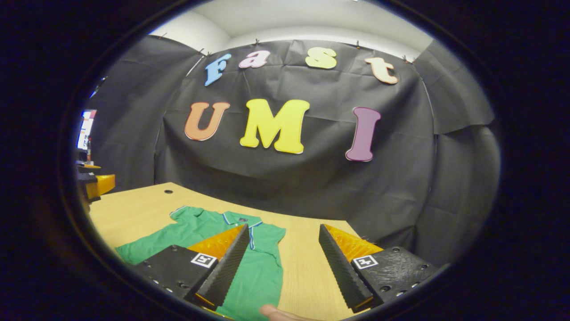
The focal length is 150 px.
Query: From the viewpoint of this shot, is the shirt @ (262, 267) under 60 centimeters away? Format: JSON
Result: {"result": true}
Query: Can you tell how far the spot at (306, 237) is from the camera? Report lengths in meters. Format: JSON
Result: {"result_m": 0.484}
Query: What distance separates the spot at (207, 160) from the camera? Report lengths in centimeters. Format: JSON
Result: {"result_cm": 73.2}
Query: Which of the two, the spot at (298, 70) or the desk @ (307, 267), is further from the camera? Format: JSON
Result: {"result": "spot at (298, 70)"}
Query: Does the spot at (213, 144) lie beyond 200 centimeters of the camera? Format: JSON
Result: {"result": false}
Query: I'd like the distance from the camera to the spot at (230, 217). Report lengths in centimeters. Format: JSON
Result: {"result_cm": 52.2}
